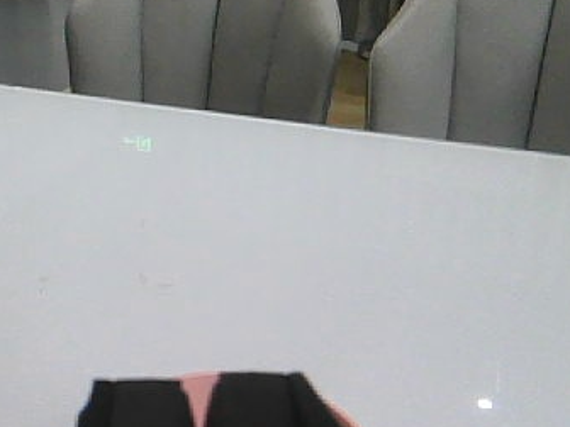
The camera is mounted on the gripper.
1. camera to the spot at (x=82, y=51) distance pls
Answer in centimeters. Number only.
140.2
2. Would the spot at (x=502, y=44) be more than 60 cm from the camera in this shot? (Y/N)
Y
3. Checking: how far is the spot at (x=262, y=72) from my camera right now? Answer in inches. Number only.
56.1
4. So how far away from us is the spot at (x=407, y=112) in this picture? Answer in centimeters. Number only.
130.8
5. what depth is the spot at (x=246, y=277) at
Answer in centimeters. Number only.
64.6
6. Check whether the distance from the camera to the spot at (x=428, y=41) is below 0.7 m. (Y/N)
N
